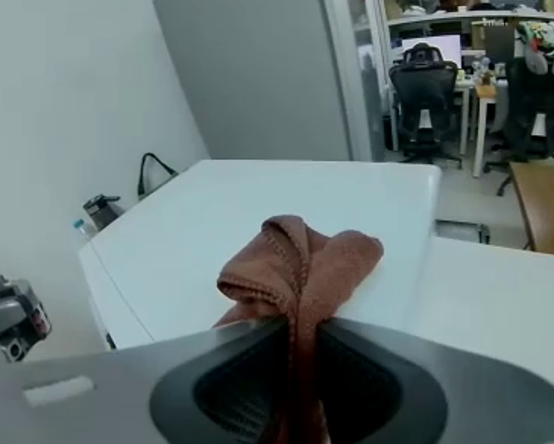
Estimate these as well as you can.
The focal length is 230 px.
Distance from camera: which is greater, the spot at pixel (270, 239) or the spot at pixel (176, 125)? spot at pixel (176, 125)
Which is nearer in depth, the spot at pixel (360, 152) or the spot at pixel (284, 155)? spot at pixel (360, 152)
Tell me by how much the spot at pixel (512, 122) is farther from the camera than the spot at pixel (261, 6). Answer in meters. 0.60
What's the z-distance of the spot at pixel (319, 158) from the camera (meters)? 0.63
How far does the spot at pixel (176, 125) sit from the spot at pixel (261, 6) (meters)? 0.53
